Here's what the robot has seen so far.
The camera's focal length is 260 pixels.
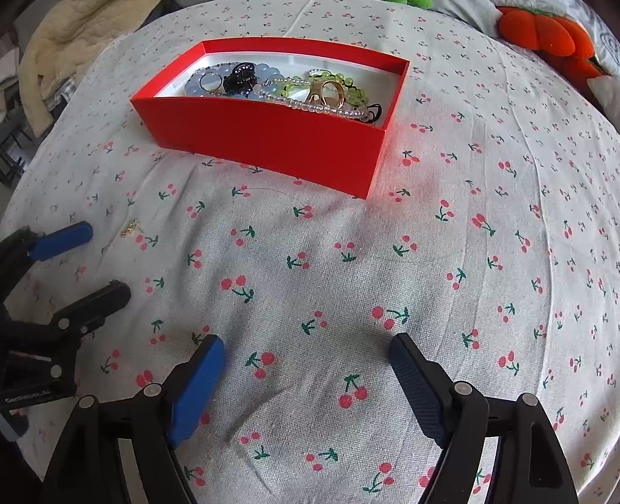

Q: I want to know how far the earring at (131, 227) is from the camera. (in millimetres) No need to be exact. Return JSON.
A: {"estimate_mm": 146}
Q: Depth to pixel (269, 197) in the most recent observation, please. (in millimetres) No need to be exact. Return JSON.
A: {"estimate_mm": 148}
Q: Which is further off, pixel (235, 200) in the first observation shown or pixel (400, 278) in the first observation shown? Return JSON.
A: {"estimate": "pixel (235, 200) in the first observation shown"}
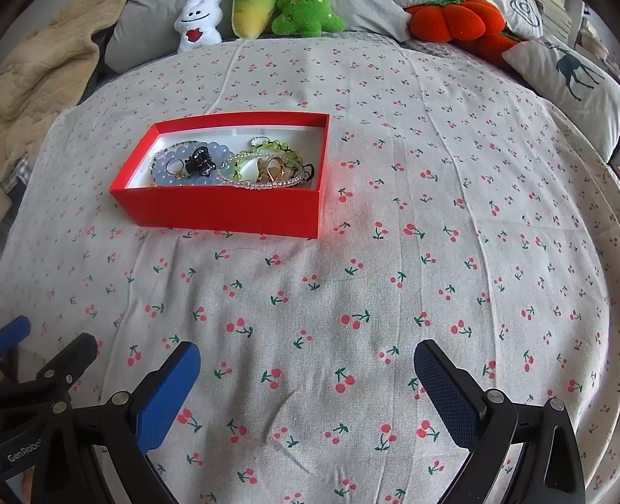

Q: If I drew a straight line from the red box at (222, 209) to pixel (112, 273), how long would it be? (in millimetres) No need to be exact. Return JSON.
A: {"estimate_mm": 124}
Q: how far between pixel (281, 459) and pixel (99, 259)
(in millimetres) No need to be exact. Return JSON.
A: {"estimate_mm": 230}
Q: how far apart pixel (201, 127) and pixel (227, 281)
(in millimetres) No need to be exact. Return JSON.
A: {"estimate_mm": 152}
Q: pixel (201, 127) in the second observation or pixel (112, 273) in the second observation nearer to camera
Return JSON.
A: {"estimate": "pixel (112, 273) in the second observation"}
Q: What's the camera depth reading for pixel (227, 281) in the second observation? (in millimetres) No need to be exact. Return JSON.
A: {"estimate_mm": 179}
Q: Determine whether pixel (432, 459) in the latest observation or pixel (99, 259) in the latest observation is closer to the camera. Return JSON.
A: {"estimate": "pixel (432, 459) in the latest observation"}
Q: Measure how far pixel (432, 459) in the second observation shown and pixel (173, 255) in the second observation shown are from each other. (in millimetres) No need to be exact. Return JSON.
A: {"estimate_mm": 242}
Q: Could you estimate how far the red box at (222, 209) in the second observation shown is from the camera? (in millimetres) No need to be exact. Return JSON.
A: {"estimate_mm": 177}
